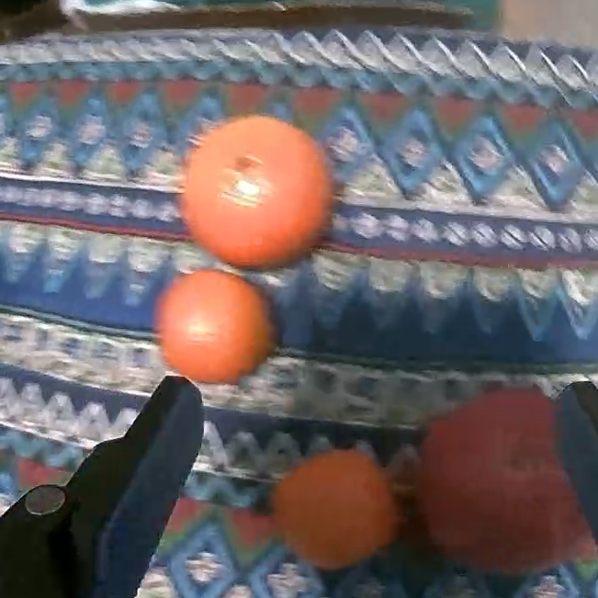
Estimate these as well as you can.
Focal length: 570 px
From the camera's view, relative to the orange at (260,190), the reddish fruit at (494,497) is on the right.
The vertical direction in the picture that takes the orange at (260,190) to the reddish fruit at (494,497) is down.
